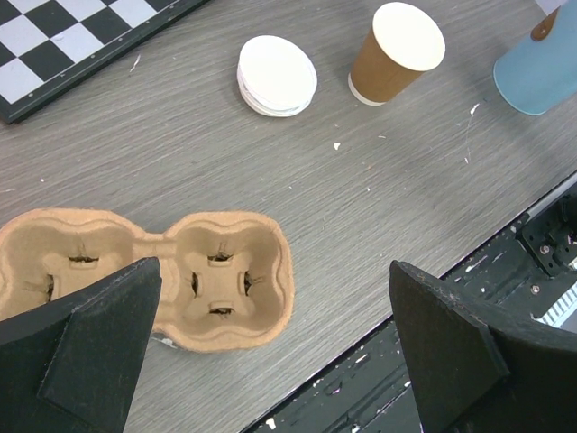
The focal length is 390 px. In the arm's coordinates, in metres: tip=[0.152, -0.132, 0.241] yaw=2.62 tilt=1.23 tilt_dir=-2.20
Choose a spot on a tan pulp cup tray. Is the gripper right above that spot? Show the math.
Tan pulp cup tray: at (59, 248)
Spot straight below the gripper: (214, 314)
Offset right in the picture ≈ -0.122 m
Offset up in the picture ≈ 0.045 m
Picture right, in the arm's axes = (cos(yaw), sin(yaw)) = (cos(2.62), sin(2.62)) = (-0.867, 0.498)
Picture up, in the arm's axes = (-sin(yaw), cos(yaw)) = (-0.498, -0.867)
Move = offset right × picture right + offset up × picture up = -0.122 × (-0.867, 0.498) + 0.045 × (-0.498, -0.867) = (0.083, -0.100) m
Goal = tip + move = (0.152, -0.132) + (0.083, -0.100) = (0.235, -0.232) m
Length of the move = √(0.083² + (-0.100)²) = 0.130 m
Lined up (within 0.02 m)? 0.130 ≥ 0.02, so no
